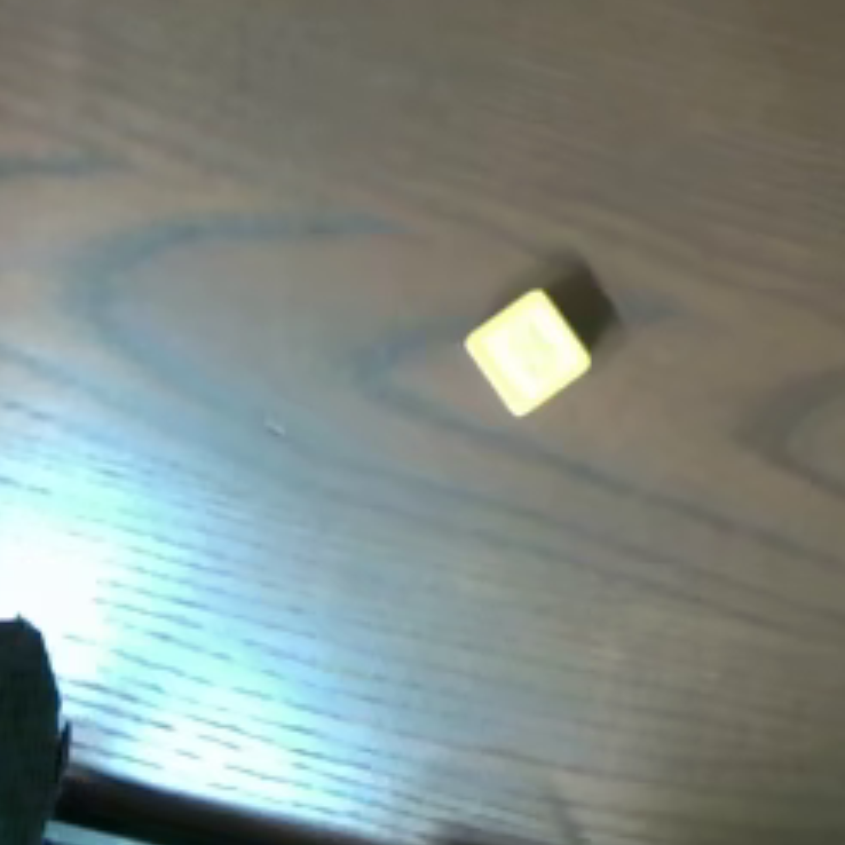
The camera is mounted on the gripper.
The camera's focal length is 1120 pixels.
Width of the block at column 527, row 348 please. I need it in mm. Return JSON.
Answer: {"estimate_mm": 30}
